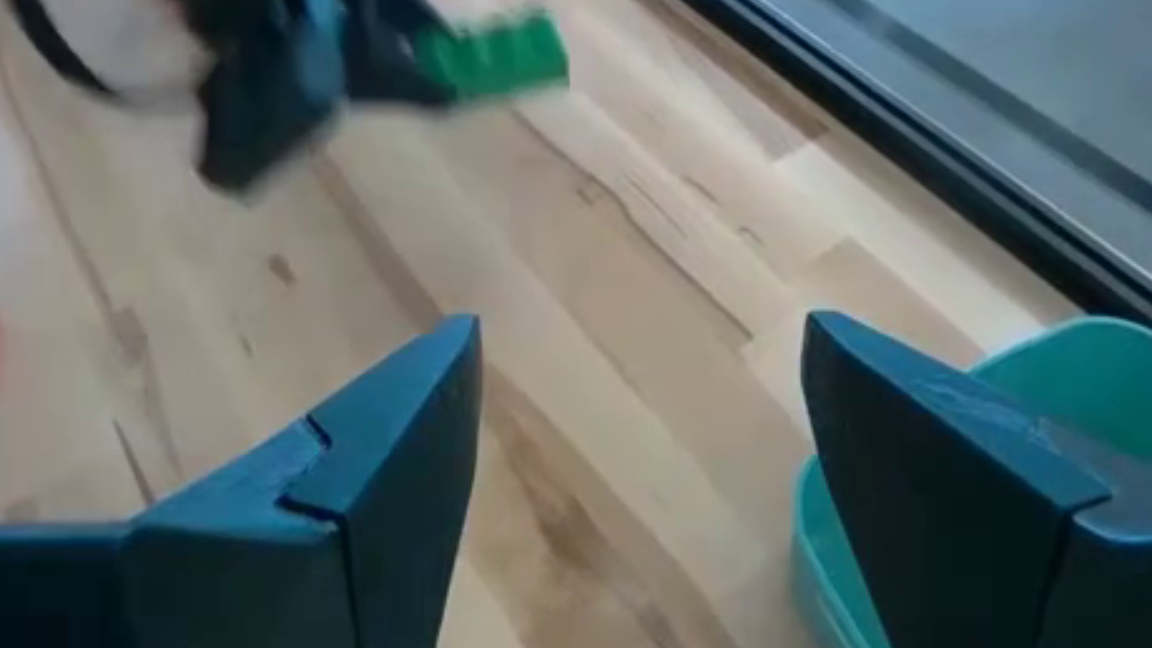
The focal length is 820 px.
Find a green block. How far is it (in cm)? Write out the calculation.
Location: (503, 59)
Edge pixels: (485, 26), (499, 93)
Apparent size = sqrt((499 - 485)^2 + (93 - 26)^2) = 68 px
Real size: about 3.0 cm
Depth = focal length * real size / apparent size = 820 * 3.0 / 68 = 36.2 cm
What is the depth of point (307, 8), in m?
0.27
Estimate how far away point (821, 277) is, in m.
0.37
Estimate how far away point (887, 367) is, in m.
0.09
